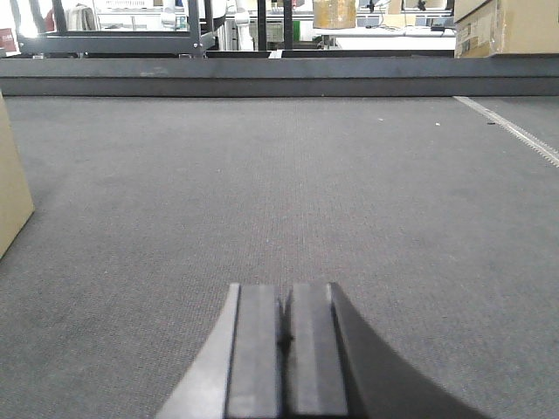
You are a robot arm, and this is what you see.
Judging by depth only, is the belt at pixel <332, 175> nearer to the viewer than the cardboard box at pixel <13, 187>?
no
Judging by depth only, is the spot at pixel <107, 355> nearer to the viewer than the spot at pixel <37, 209>?
yes
Judging by depth only, is the spot at pixel <32, 299> nearer to the viewer than the spot at pixel <39, 250>?
yes
Judging by depth only, is the spot at pixel <361, 302> nearer to the viewer than the spot at pixel <370, 77>?
yes
Report the depth value at the spot at pixel <164, 106>. (Unit: cm) Leave out the unit.
88.0
